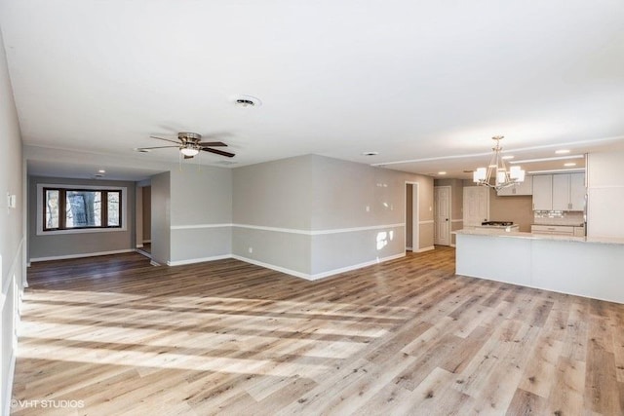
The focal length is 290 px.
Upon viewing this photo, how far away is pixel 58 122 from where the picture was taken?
3453 mm

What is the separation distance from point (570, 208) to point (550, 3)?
7886 millimetres

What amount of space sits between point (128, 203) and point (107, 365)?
302 inches

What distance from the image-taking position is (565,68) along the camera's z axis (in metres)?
2.05

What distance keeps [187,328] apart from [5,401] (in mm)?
1506

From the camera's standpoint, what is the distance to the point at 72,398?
208 cm

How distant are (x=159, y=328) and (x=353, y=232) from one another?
4.03 metres

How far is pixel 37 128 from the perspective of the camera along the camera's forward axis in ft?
12.2

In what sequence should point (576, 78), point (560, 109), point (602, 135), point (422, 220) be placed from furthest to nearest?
point (422, 220) → point (602, 135) → point (560, 109) → point (576, 78)

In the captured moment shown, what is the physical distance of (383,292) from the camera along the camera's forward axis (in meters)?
4.57

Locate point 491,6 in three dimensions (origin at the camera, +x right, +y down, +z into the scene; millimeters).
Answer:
(889, -997, 1428)

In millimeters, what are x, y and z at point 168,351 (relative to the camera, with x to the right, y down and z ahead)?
(-1371, 1367, 2756)

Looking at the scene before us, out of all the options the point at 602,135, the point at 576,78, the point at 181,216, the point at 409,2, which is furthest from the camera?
the point at 181,216

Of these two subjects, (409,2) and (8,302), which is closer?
(409,2)

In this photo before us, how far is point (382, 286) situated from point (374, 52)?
3921 mm

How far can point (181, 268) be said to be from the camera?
628 centimetres

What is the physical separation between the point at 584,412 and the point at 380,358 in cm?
140

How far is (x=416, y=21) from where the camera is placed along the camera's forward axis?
5.08ft

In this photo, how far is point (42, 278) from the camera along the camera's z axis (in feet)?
18.3

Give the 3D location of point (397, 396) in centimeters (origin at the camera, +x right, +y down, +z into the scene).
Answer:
(63, 138, 212)

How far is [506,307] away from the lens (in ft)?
12.9

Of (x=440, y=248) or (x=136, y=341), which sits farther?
(x=440, y=248)

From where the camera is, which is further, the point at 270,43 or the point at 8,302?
the point at 8,302
